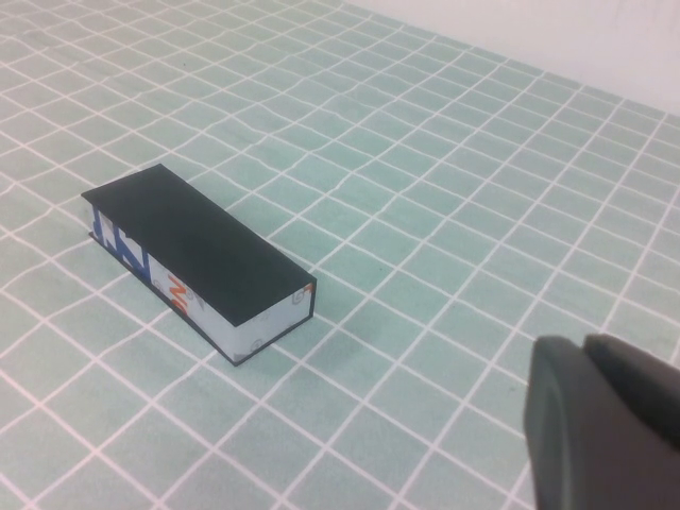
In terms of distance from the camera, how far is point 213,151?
0.61m

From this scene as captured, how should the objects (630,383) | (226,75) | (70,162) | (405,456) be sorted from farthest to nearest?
(226,75)
(70,162)
(405,456)
(630,383)

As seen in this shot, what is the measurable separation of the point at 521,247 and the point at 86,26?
0.59m

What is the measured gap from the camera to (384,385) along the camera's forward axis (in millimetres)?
423

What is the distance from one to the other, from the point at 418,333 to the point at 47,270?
0.27 metres

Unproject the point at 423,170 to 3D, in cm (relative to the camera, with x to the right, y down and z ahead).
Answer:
(8.2, -9.4, 61.8)

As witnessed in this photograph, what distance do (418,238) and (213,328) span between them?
0.20 metres

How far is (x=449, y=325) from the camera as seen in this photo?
468mm

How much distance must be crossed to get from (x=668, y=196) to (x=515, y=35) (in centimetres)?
28.5

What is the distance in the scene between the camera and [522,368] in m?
0.45

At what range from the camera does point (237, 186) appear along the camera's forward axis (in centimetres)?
57.3

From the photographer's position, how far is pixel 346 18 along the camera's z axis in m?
0.87

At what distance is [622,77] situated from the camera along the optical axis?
73.0 cm

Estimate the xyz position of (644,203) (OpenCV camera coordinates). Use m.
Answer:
(0.286, -0.061, 0.607)

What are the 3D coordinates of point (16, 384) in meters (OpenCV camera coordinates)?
(-0.198, 0.071, 0.400)

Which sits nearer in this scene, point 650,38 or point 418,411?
point 418,411

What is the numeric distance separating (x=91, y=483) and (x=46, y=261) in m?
0.19

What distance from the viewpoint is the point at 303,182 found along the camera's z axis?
58.6 centimetres

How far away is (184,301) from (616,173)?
448 millimetres

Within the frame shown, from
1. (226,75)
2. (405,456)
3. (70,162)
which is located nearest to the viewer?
(405,456)

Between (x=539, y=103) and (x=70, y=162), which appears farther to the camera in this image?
(x=539, y=103)

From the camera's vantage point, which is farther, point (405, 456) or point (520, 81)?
point (520, 81)

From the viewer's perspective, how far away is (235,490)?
360mm
